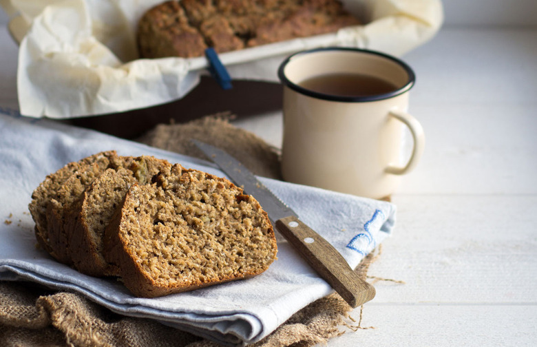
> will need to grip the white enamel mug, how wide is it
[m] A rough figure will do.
Somewhere near 0.10 metres.
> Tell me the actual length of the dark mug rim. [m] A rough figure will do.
around 0.09 metres
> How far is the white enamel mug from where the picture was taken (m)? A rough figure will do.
It's about 0.56 metres away.
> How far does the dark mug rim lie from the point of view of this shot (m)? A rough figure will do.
Approximately 0.55 metres.
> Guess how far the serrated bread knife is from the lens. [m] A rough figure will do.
About 0.50 metres from the camera.
